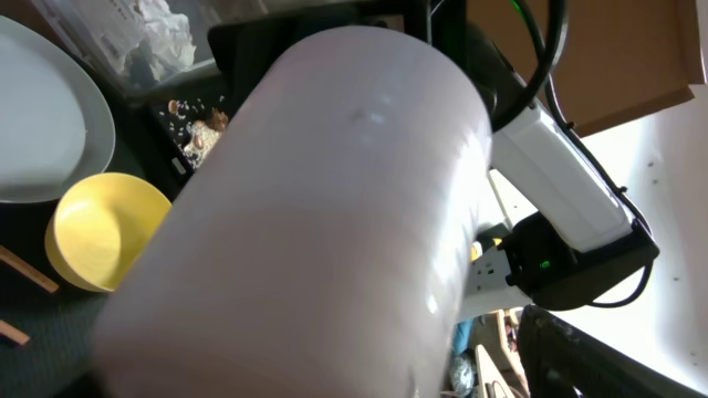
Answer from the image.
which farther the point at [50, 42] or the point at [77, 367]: The point at [50, 42].
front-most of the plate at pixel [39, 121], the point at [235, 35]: The point at [235, 35].
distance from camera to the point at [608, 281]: 13.2 in.
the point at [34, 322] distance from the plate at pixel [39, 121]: 7.6 in.
